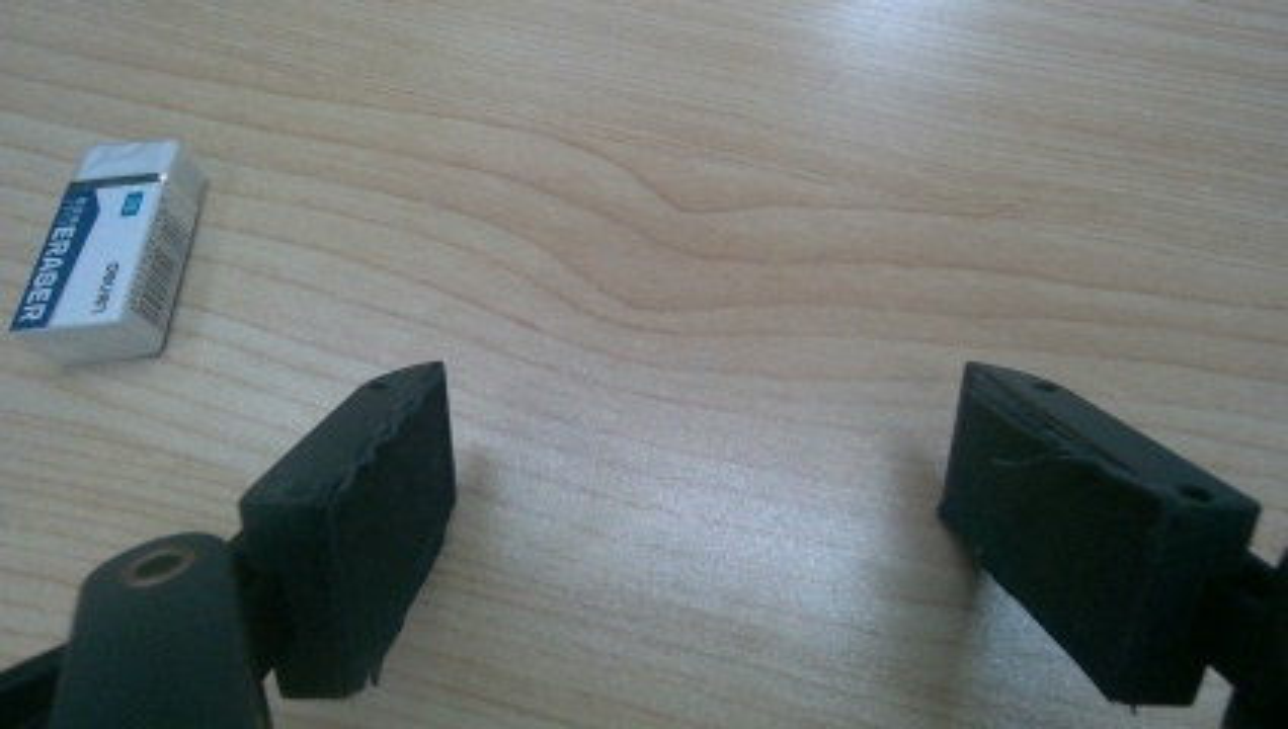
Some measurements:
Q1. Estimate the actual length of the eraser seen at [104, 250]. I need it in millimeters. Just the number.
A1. 45

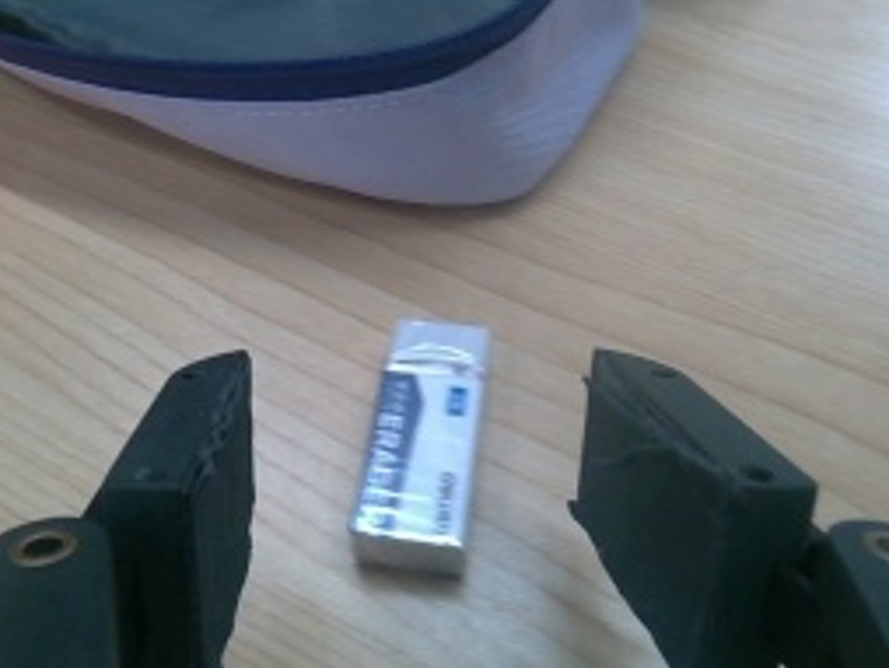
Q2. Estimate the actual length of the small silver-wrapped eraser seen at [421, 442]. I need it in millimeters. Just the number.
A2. 43

